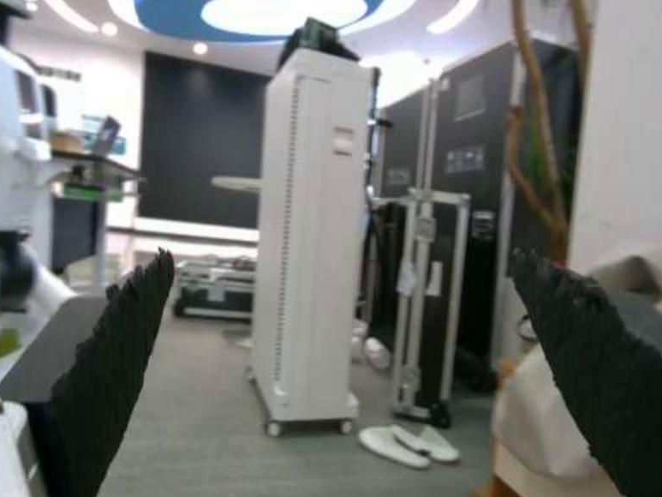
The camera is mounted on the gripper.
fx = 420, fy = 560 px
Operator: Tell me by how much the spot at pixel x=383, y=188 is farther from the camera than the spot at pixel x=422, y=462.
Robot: The spot at pixel x=383, y=188 sits 182 cm further back.
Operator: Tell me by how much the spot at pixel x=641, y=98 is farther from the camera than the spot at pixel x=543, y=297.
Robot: The spot at pixel x=641, y=98 sits 104 cm further back.
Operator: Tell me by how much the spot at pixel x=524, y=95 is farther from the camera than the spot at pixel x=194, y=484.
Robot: The spot at pixel x=524, y=95 sits 78 cm further back.
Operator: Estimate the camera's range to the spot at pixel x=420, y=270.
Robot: That's 173 cm.
